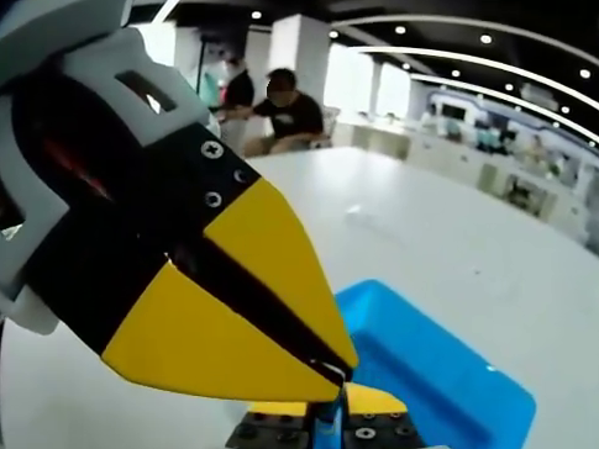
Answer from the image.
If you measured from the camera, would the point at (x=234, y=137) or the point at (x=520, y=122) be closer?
the point at (x=234, y=137)
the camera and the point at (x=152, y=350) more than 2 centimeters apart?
yep
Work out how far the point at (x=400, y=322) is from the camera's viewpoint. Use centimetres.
19 centimeters
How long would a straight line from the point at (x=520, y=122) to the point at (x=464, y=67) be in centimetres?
148 centimeters
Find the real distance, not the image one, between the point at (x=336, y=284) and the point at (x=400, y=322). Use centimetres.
11 centimeters
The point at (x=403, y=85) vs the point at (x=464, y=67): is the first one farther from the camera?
yep
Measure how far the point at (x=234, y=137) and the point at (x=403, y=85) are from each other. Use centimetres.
428 centimeters
